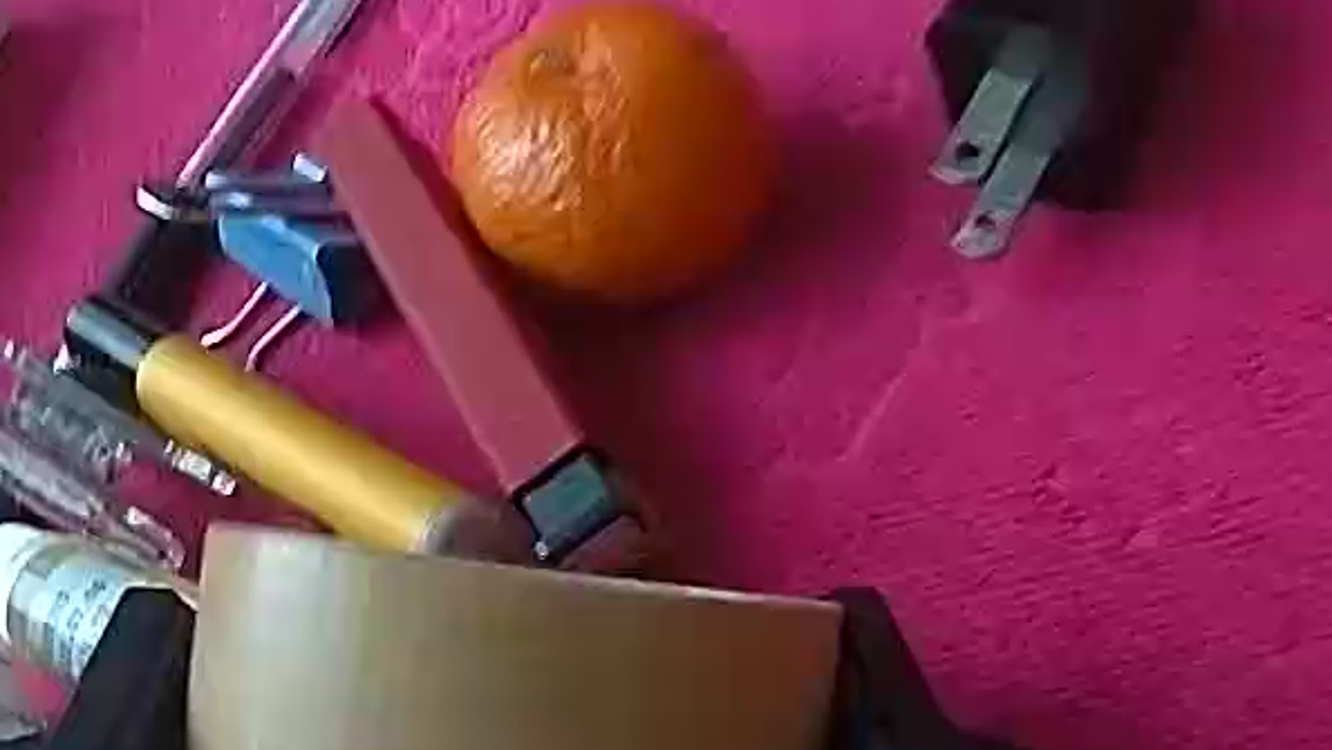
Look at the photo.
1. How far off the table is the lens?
13.2cm
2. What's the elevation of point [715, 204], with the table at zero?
1.6cm
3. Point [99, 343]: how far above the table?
2.2cm
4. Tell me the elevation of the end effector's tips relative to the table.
2.2cm
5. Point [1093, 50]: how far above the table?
2.3cm
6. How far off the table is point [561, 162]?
2.5cm
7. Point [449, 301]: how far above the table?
1.9cm
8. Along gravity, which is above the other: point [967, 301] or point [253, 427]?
point [253, 427]
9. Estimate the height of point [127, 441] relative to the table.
1.7cm
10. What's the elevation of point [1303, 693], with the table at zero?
0.0cm
